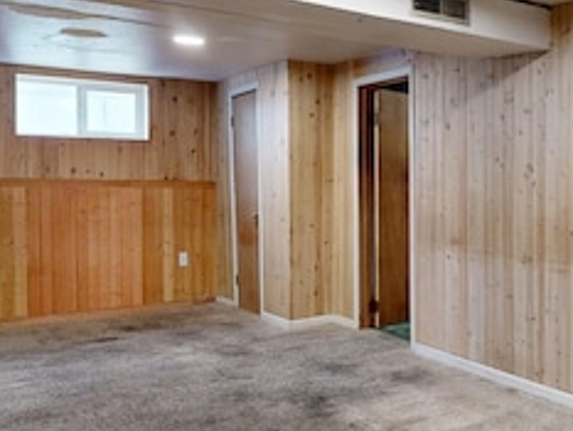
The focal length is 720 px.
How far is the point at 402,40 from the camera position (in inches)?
149

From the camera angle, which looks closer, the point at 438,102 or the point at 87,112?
the point at 438,102

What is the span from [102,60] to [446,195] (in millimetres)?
3243

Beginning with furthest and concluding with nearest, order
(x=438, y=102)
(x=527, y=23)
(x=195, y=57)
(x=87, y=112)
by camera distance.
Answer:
(x=87, y=112)
(x=195, y=57)
(x=438, y=102)
(x=527, y=23)

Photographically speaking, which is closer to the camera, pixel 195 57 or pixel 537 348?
pixel 537 348

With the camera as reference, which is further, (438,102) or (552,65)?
(438,102)

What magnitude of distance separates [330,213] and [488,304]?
2.19 metres

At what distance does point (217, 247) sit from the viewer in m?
7.68

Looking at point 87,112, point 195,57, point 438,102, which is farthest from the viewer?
point 87,112

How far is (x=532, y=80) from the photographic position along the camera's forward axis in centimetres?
396

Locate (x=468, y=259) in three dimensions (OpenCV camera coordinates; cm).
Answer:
(119, 29, 454)

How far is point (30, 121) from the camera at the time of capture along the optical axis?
277 inches

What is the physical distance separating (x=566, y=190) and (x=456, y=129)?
3.43 ft

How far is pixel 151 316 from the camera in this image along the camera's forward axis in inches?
272

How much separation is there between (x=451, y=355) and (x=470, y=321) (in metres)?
0.32

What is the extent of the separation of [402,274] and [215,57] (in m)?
2.34

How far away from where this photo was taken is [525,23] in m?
3.74

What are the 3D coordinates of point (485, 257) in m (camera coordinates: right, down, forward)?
(1.27, 0.26, 4.39)

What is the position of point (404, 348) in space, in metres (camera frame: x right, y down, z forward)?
(0.88, 0.96, 5.21)

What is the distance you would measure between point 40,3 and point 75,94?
298cm

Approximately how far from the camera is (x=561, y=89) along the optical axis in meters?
3.75

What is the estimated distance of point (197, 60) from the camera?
20.2 ft

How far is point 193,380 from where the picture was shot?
4.70 meters
